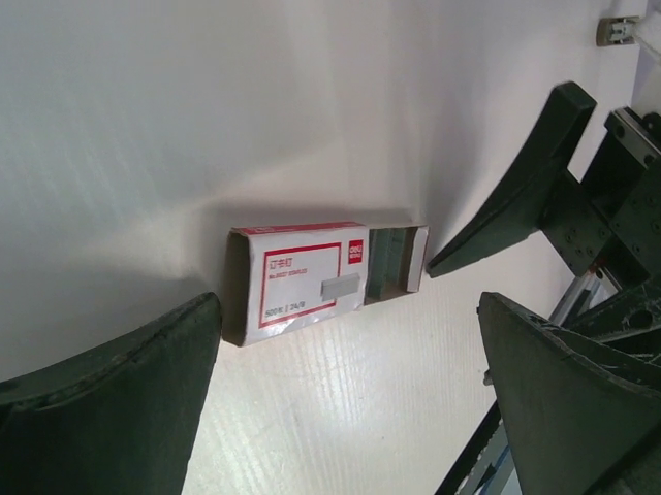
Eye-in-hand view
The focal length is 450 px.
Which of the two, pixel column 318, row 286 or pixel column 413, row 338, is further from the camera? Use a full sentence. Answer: Of pixel column 318, row 286 and pixel column 413, row 338, the camera is farther from pixel column 413, row 338.
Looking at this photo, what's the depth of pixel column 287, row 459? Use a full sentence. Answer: Pixel column 287, row 459 has a depth from the camera of 8.0 inches.
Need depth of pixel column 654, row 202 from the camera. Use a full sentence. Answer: Seen from the camera, pixel column 654, row 202 lies at a depth of 7.1 inches.
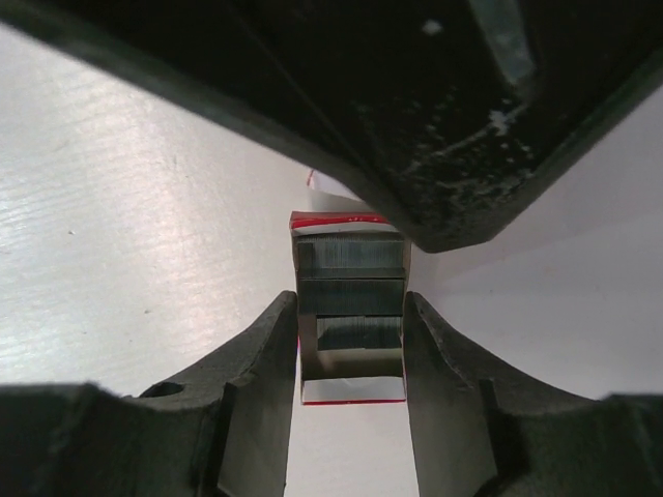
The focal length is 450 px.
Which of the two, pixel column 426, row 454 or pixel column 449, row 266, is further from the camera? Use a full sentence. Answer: Of pixel column 426, row 454 and pixel column 449, row 266, the camera is farther from pixel column 449, row 266.
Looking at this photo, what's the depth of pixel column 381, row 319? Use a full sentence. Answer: Pixel column 381, row 319 has a depth from the camera of 5.7 inches.
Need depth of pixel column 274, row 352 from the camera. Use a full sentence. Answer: Seen from the camera, pixel column 274, row 352 lies at a depth of 3.8 inches.
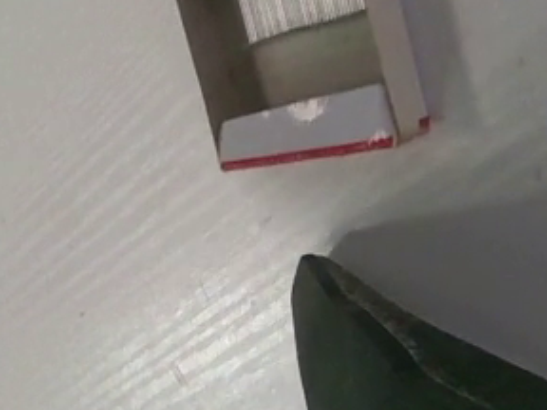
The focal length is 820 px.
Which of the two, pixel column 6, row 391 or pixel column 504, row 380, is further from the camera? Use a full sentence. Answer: Of pixel column 6, row 391 and pixel column 504, row 380, the camera is farther from pixel column 6, row 391.
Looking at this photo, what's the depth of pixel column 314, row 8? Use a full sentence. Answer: Pixel column 314, row 8 has a depth from the camera of 5.4 inches.
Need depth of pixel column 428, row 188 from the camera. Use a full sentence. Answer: Seen from the camera, pixel column 428, row 188 lies at a depth of 5.3 inches.
